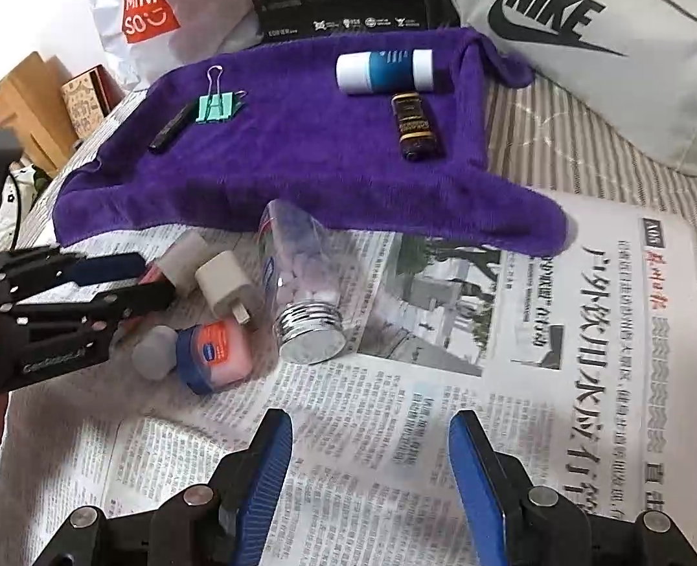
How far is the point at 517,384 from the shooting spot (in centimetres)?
16.1

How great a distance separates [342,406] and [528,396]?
0.084 m

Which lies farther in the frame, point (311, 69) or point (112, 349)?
point (311, 69)

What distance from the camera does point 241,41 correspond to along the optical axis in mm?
439

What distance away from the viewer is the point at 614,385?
0.147 m

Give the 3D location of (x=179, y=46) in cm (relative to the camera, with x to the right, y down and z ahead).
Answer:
(-21.2, -29.8, 40.1)

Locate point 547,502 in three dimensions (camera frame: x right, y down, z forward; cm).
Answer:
(4.0, 4.4, 6.4)

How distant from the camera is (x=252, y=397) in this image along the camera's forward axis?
0.186 metres

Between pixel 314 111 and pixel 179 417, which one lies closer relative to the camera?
pixel 179 417

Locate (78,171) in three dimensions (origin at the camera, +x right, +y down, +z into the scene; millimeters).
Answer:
(-251, -109, 299)

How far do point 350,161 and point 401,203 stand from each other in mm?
76

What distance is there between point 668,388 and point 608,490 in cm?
5.9

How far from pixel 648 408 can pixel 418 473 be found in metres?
0.110

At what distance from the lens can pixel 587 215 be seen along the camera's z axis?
0.196 metres

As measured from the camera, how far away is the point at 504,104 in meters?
0.282

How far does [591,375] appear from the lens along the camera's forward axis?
0.153 m

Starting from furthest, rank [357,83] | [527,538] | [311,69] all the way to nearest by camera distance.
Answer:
[311,69] > [357,83] > [527,538]

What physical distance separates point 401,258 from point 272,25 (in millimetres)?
399

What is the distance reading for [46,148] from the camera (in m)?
0.757

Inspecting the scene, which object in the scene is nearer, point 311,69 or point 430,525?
point 430,525

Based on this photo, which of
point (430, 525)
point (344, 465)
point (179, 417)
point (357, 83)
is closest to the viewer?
point (430, 525)

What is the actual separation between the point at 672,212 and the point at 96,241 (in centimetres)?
44.3

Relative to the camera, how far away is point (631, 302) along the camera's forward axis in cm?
16.3
